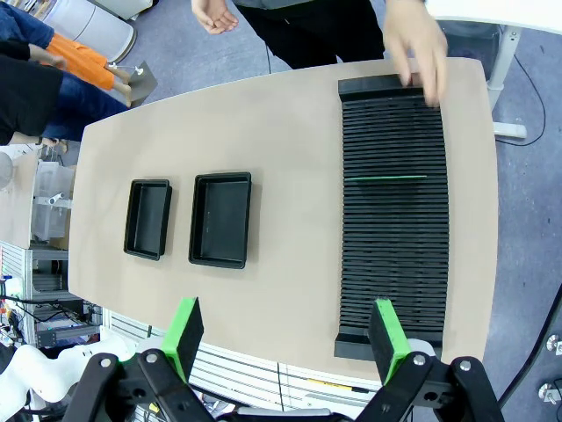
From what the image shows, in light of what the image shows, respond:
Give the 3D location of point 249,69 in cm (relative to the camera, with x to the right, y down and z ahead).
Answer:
(-18.3, -88.8, 170.3)

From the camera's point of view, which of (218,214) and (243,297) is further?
(218,214)

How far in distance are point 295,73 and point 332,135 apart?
0.562 ft

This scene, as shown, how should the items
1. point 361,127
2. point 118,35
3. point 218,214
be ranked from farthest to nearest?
point 118,35 → point 218,214 → point 361,127

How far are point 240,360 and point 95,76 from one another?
6.655 ft

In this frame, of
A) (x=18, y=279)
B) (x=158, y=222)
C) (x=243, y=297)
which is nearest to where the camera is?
(x=243, y=297)

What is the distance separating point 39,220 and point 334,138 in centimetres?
201.7

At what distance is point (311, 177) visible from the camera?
1.910ft

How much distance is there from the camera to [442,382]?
0.279ft

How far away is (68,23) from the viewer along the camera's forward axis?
5.263 ft

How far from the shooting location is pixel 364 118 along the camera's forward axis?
20.68 inches

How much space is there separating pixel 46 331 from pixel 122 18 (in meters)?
2.697

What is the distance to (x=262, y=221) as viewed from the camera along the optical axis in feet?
2.024

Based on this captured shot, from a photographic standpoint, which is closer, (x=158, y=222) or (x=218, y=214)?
(x=218, y=214)

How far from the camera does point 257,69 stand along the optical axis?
1679 mm

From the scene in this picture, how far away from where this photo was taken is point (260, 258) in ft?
2.008

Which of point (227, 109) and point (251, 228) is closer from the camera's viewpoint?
point (251, 228)

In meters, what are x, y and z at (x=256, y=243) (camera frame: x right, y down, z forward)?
(-0.047, 0.046, 0.618)

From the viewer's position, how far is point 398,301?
47.7cm

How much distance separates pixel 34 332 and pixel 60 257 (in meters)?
0.531

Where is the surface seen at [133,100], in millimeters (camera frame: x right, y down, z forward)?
(-1128, -908, 2099)

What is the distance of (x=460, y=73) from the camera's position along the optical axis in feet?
1.551

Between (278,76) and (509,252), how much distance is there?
48.10 inches
